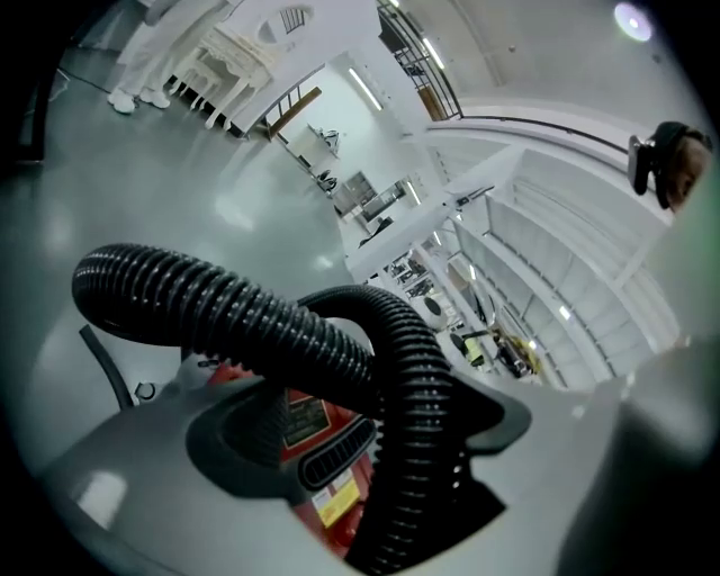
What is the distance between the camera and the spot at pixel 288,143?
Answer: It's about 314.0 centimetres away.
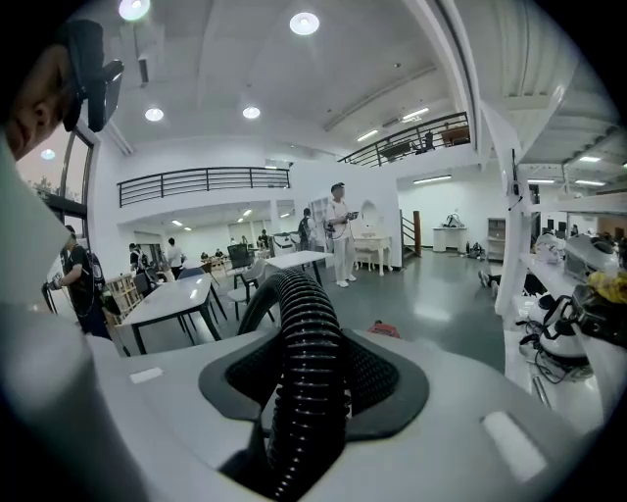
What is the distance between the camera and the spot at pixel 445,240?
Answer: It's about 379.5 centimetres away.
